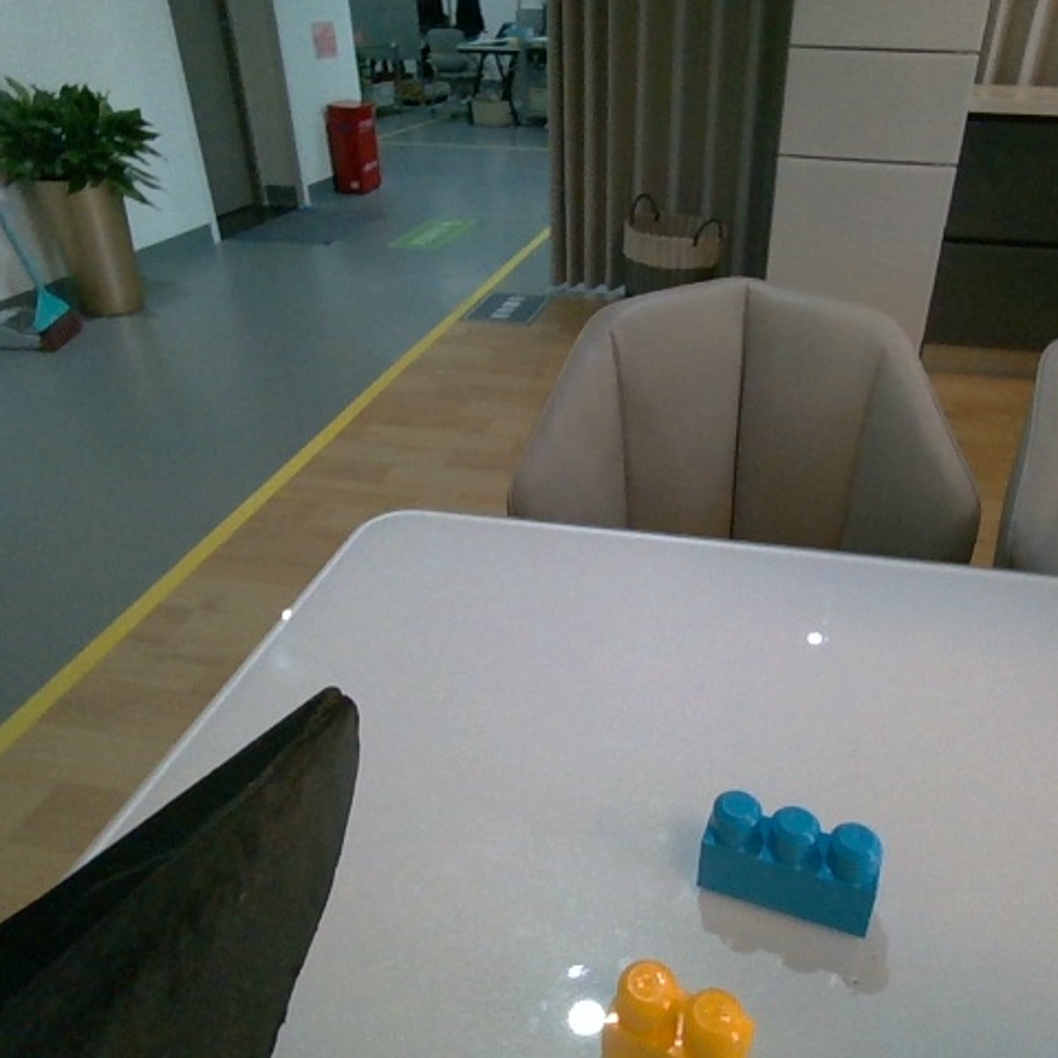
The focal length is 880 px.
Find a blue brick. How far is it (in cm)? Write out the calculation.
Pixel: (774, 860)
Endpoints: (703, 837), (875, 884)
Apparent span = sqrt((875 - 703)**2 + (884 - 837)**2) = 178 px
Physical span ~ 9.0 cm
Distance from the camera = focal length * physical span / apparent span = 880 * 9.0 / 178 = 44.5 cm
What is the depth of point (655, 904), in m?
0.483
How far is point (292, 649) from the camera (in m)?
0.677
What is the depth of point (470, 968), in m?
0.449
